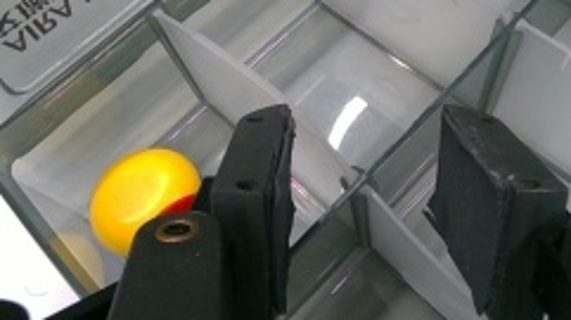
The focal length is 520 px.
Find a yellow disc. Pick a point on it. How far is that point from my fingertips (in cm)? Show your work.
Where the fingertips would meet: pixel (375, 185), depth ≈ 11.4 cm
Yellow disc: pixel (148, 186), depth ≈ 12.6 cm
Ahead = object depth - fingertip depth = 12.6 - 11.4 = 1.2 cm
Right of the fingertips ≈ -5.4 cm
Down from the fingertips ≈ 0.1 cm
Total distance = √(ahead² + right² + down²) = √(1.2² + (-5.4)² + 0.1²) = 5.5 cm
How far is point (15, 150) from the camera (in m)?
0.111
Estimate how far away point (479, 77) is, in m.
0.113
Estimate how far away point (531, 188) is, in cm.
6.3
